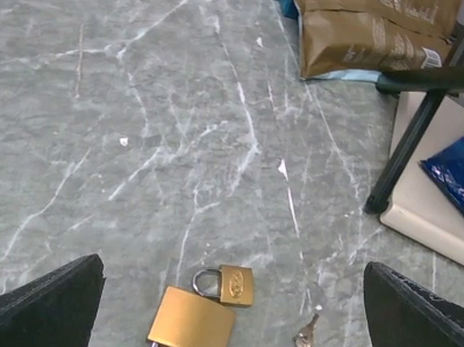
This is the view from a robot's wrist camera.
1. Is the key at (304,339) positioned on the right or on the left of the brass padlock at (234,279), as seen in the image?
right
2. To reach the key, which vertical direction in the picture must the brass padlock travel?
down
